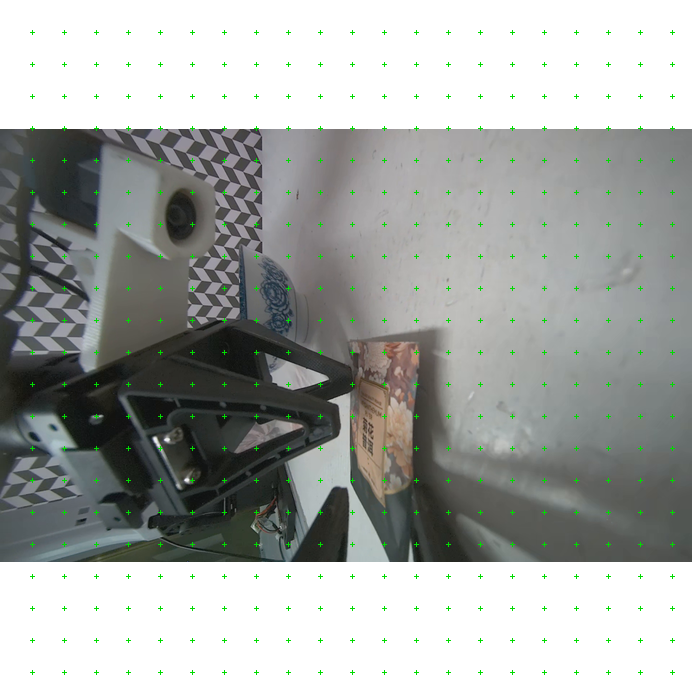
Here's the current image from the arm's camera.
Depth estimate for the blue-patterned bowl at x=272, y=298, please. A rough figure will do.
about 19 cm
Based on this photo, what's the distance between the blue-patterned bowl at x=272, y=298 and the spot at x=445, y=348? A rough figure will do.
about 15 cm
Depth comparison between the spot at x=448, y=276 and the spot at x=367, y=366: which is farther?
the spot at x=367, y=366
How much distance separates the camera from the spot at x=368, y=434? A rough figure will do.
about 11 cm
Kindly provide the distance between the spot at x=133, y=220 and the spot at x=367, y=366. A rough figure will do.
about 10 cm
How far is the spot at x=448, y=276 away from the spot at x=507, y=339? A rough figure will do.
about 3 cm
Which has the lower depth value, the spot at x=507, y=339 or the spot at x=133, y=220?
the spot at x=507, y=339
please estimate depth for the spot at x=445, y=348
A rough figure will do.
about 8 cm
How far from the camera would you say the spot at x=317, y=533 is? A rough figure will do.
about 7 cm
